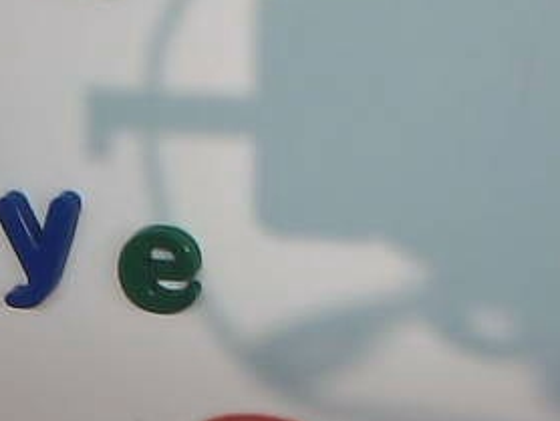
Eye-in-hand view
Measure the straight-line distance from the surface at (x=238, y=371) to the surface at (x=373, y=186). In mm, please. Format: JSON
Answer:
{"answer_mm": 66}
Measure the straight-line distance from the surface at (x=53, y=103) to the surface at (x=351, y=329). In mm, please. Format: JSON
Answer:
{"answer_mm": 100}
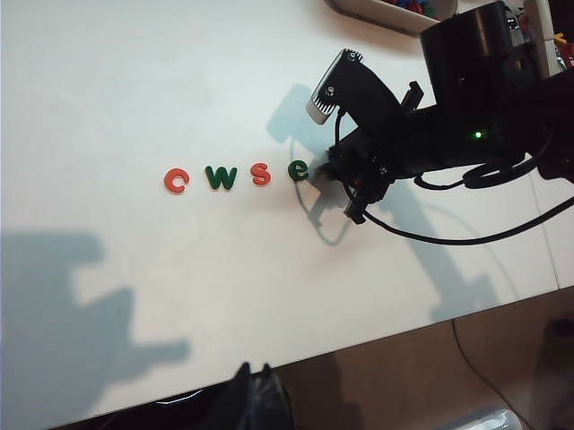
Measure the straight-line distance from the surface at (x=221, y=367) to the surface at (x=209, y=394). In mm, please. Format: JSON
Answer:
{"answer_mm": 26}
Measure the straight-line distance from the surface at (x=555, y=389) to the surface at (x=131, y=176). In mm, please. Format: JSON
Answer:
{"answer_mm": 1790}
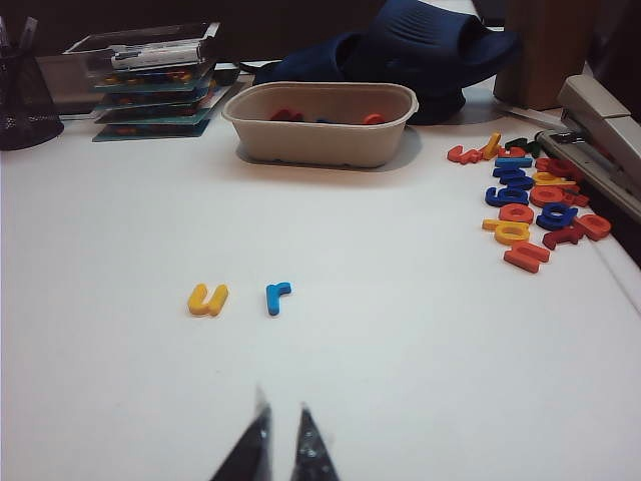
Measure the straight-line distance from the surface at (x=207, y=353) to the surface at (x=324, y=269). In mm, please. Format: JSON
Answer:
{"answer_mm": 98}
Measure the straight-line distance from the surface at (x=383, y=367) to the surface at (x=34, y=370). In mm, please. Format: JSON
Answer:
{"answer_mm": 201}
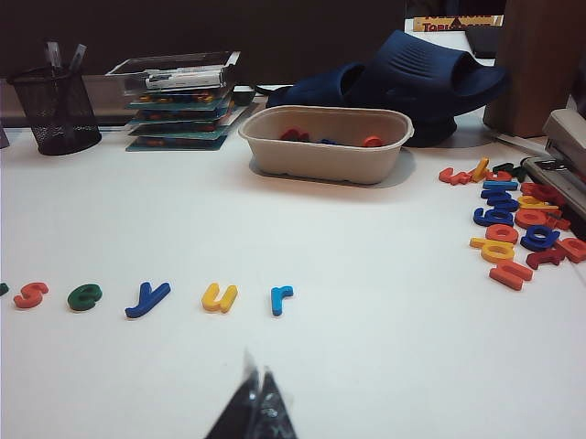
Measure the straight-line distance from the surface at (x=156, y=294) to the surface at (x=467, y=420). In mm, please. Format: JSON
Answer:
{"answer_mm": 222}
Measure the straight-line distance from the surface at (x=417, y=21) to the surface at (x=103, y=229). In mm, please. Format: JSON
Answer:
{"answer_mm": 1063}
